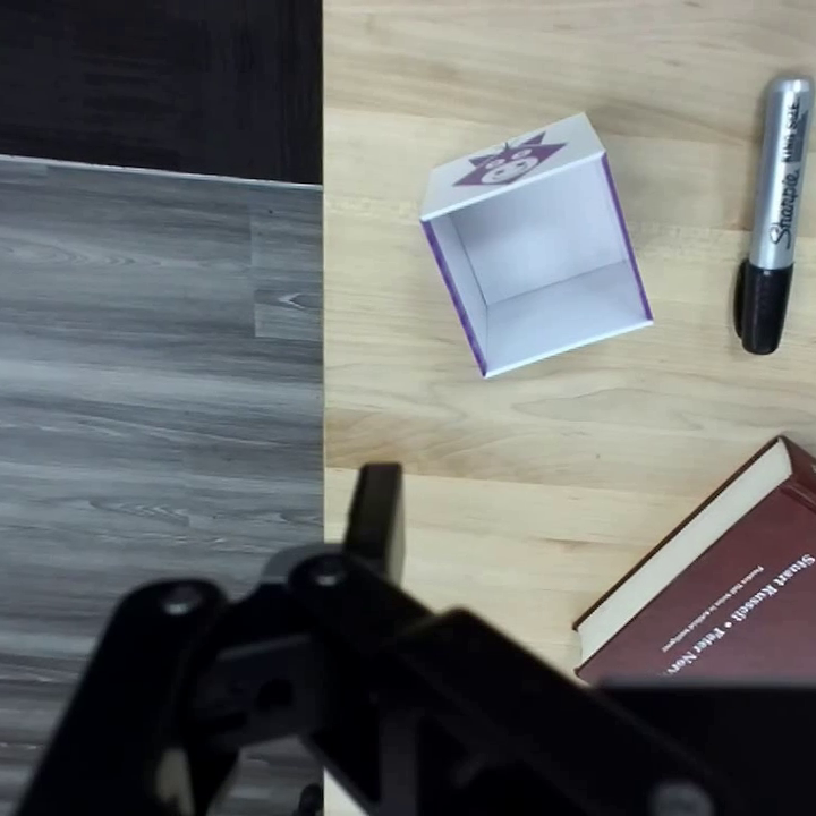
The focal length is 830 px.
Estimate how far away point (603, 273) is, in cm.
43.1
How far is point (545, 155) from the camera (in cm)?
35.8
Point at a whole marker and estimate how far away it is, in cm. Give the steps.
Location: (778, 193)
Edges: (752, 353), (794, 75)
Apparent span = √((794 − 752)² + (353 − 75)²) = 281 px
Actual span ≈ 13.9 cm
Distance from the camera = focal length × actual span / apparent span = 830 × 13.9 / 281 = 41.1 cm
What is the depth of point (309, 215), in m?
1.338
